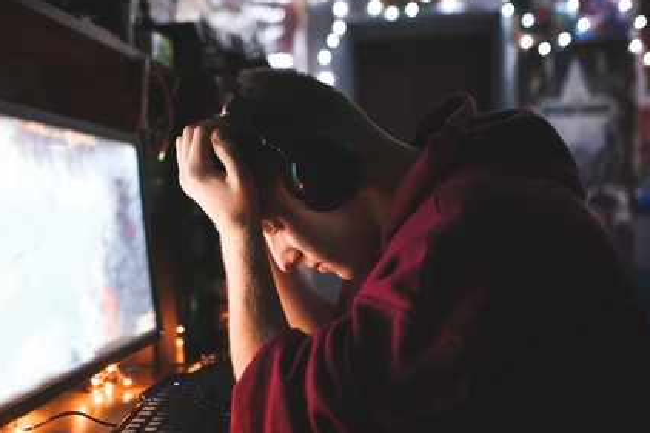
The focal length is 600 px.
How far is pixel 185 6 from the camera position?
10.4ft

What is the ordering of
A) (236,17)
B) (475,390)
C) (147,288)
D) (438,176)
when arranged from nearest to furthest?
(475,390) < (438,176) < (147,288) < (236,17)

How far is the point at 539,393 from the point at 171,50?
120 cm

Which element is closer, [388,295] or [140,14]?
[388,295]

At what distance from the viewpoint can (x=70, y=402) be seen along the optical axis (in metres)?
0.96

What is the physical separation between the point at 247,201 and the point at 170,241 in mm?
531

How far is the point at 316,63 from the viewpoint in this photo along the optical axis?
3.79 metres

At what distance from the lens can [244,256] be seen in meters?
0.78

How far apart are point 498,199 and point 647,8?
3.53 m

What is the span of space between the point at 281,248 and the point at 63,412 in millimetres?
413

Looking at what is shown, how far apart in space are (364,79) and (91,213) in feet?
10.6

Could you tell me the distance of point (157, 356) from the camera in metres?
1.19

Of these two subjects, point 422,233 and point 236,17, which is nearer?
point 422,233

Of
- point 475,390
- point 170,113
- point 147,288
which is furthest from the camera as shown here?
point 170,113

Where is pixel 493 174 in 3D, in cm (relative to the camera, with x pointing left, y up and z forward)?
(-18, 4, 66)

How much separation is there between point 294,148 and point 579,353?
0.40 m

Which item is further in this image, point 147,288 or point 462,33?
point 462,33

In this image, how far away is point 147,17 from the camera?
1482mm

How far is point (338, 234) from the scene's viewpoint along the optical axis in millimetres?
863

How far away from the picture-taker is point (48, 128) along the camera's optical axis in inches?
33.2

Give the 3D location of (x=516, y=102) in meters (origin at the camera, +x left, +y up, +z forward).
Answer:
(-1.14, 0.68, 3.65)

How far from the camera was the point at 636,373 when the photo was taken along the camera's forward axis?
0.62 metres

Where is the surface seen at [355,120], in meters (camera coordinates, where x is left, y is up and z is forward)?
(-0.04, 0.13, 0.84)
